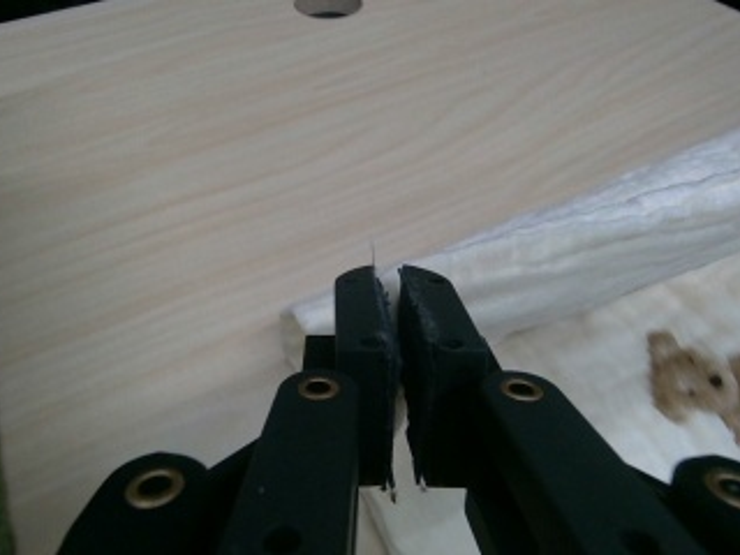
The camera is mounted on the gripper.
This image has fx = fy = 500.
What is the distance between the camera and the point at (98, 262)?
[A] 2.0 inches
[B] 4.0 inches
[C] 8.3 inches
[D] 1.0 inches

C

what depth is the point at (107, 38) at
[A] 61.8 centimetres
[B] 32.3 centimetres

B

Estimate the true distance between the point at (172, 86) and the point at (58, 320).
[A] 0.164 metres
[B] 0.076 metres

A

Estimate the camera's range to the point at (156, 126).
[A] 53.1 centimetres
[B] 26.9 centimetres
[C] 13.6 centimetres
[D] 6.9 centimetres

B

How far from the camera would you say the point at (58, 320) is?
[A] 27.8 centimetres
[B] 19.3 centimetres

B

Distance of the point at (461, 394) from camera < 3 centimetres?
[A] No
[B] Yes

A

